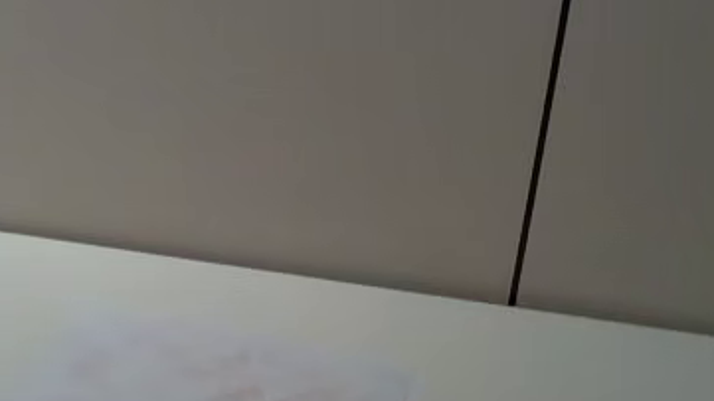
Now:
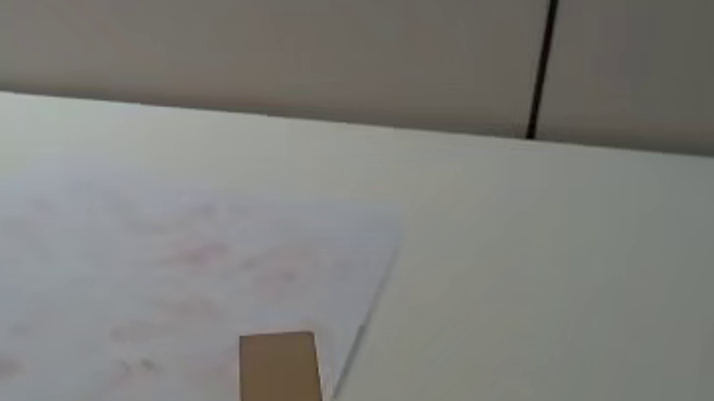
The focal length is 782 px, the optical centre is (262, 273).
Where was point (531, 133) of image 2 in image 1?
[513, 299]
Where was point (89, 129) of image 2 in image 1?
[135, 279]
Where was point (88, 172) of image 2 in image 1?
[137, 318]
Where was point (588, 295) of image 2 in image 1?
out of view
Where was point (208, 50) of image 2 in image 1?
[241, 218]
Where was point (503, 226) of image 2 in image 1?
[491, 382]
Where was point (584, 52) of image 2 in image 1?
[555, 240]
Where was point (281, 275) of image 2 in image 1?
out of view
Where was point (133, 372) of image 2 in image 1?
out of view
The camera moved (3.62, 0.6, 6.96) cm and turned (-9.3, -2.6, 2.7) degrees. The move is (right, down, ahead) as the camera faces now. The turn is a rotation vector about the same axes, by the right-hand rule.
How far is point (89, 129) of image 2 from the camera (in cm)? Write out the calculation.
In image 1: (135, 279)
Lens distortion: small
With the camera's turn undone = (135, 279) rotated by (9.3, 2.6, -2.7) degrees = (167, 157)
Parallax in x = 167 - 89 = 78 px
Pixels from centre = 167 - 262 = -95 px
Depth = (focal length * move right - pixels from centre * move ahead) / parallax = (782 * 3.62 - (-95) * 6.96) / 78 = (2830.84 - (-661.2)) / 78 = 3492.04 / 78 = 44.8 cm
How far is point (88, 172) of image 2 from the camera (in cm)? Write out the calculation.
In image 1: (137, 318)
Lens distortion: small
With the camera's turn undone = (137, 318) rotated by (9.3, 2.6, -2.7) degrees = (172, 196)
Parallax in x = 172 - 88 = 84 px
Pixels from centre = 172 - 262 = -90 px
Depth = (focal length * move right - pixels from centre * move ahead) / parallax = (782 * 3.62 - (-90) * 6.96) / 84 = (2830.84 - (-626.4)) / 84 = 3457.24 / 84 = 41.2 cm
